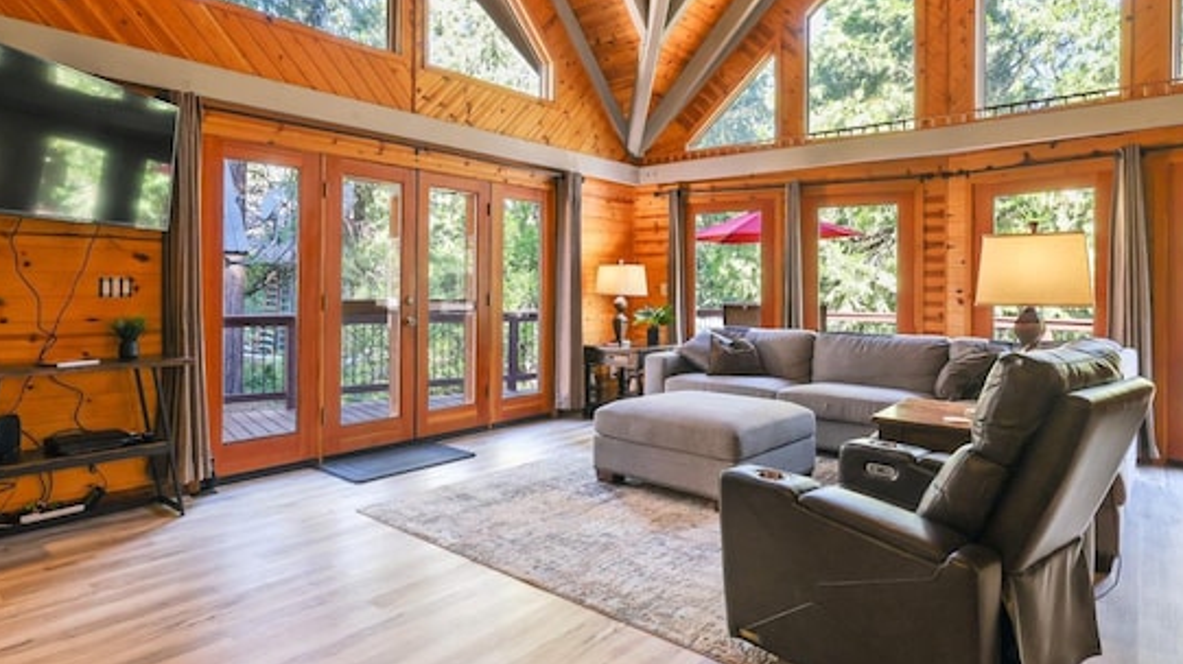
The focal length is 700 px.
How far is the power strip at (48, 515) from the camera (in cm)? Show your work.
Edges: (18, 520), (85, 507)
Real size ≈ 35.1 cm
Size in pixels = √((85 − 18)² + (520 − 507)²) = 68 px
Depth = focal length × real size / size in pixels = 700 × 35.1 / 68 = 361.3 cm
